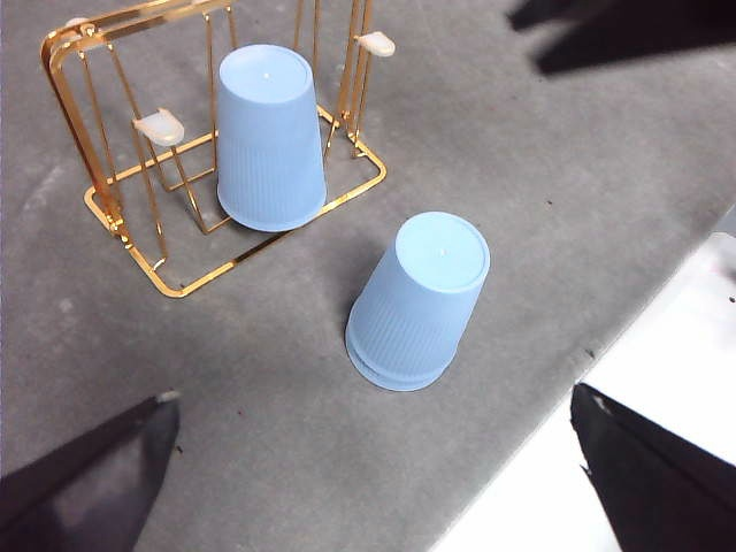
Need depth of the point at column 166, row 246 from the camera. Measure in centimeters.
about 41.6 cm
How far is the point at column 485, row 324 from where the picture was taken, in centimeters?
about 42.8 cm
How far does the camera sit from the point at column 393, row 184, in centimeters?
about 49.1 cm
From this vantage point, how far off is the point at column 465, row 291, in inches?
about 11.4 in
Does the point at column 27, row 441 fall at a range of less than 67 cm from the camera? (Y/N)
Y
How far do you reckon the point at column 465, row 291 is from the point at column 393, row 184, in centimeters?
about 22.6 cm
